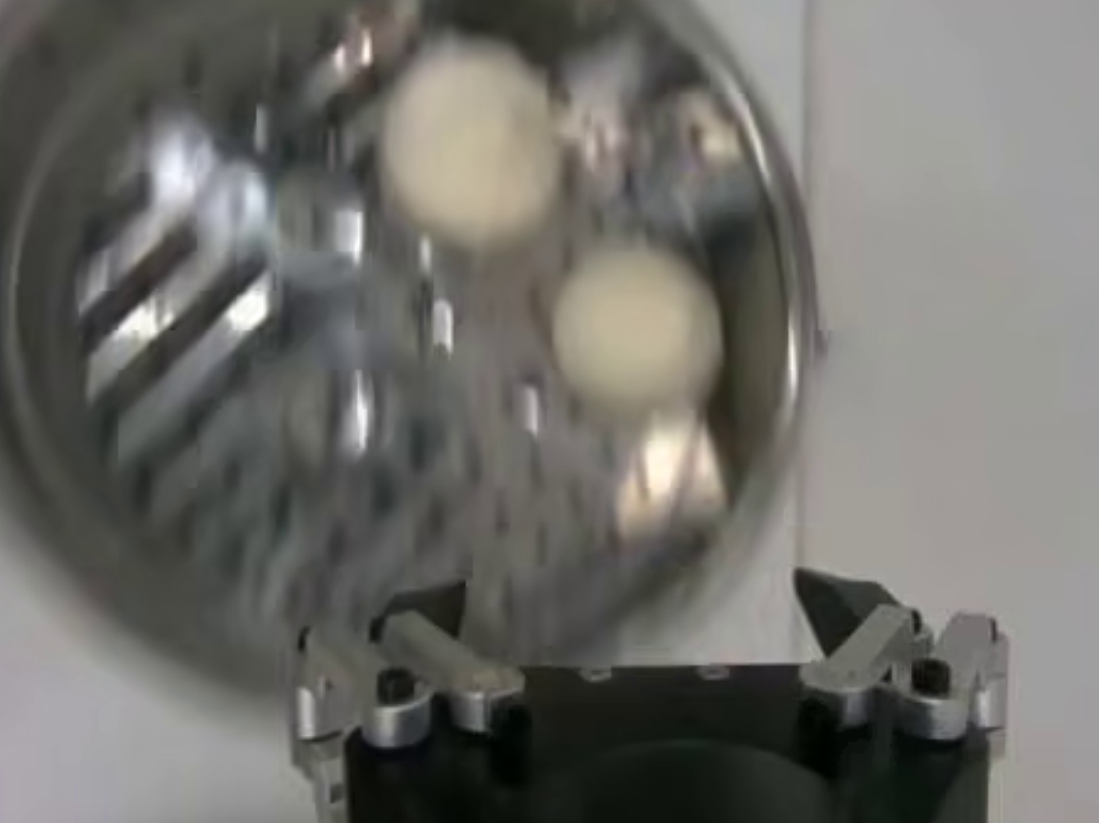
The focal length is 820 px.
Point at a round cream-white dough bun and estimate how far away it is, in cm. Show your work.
Position in the image: (474, 154)
Opposite edges: (380, 144), (558, 144)
Span in the image = 558 - 380 = 178 px
True span: about 6.8 cm
Depth = focal length * true span / span in the image = 820 * 6.8 / 178 = 31.3 cm
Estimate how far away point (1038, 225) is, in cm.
68.6
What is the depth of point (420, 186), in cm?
30.6
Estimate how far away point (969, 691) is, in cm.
15.0
